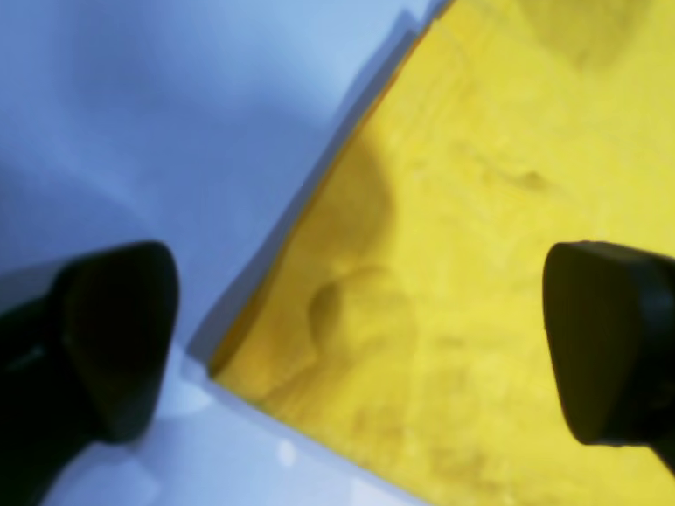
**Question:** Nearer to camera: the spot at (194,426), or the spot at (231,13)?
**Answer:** the spot at (194,426)

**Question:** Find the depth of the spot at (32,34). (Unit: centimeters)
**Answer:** approximately 11.3cm

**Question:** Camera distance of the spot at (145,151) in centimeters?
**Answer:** approximately 12.0cm

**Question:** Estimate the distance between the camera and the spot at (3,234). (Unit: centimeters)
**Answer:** approximately 10.4cm

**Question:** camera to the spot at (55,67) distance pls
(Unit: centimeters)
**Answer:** approximately 11.5cm

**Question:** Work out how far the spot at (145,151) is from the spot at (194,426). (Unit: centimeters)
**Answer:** approximately 6.7cm

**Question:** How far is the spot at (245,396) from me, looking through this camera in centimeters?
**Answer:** approximately 11.9cm

